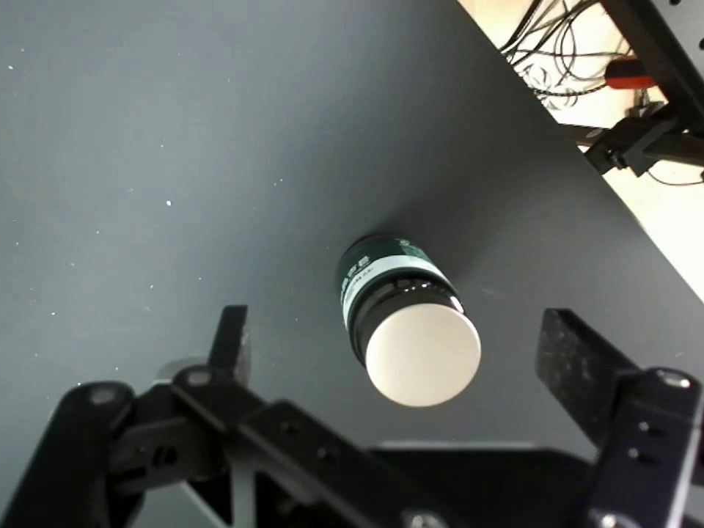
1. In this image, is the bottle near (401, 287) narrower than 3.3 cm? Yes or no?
No
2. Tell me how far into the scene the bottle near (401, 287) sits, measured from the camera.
Around 27.5 cm.
